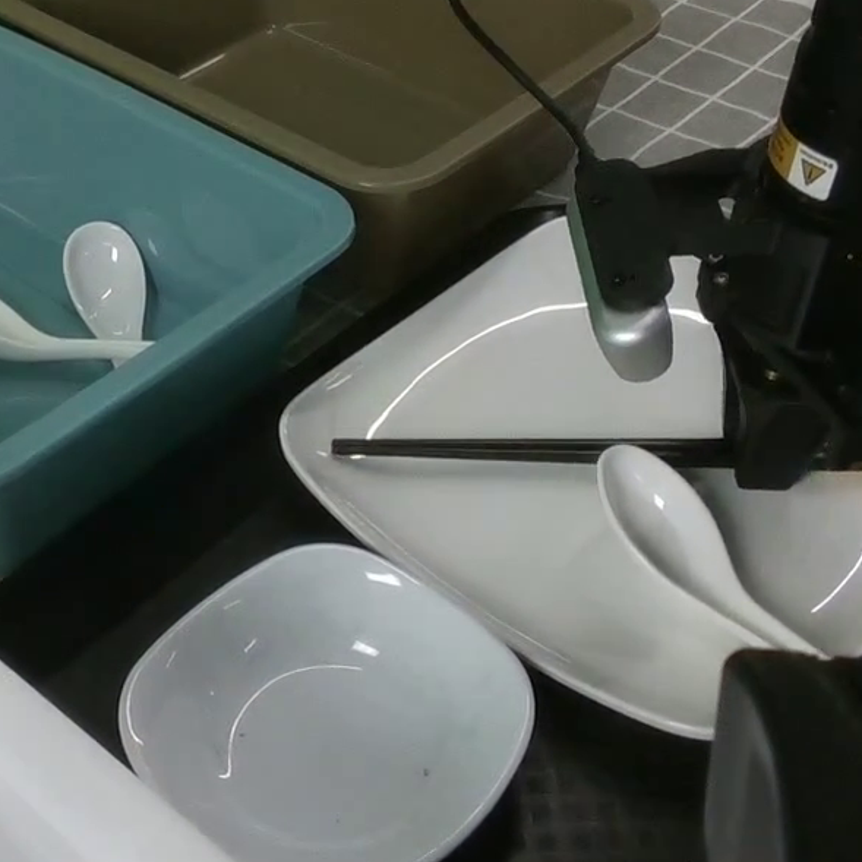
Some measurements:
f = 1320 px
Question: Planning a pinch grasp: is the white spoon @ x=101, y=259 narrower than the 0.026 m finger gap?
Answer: no

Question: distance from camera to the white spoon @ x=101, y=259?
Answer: 63.6 cm

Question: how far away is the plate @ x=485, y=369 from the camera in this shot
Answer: 59.4 cm

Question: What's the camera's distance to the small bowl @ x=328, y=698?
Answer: 47.4 cm

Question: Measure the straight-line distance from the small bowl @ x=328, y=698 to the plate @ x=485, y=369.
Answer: 18.5 cm

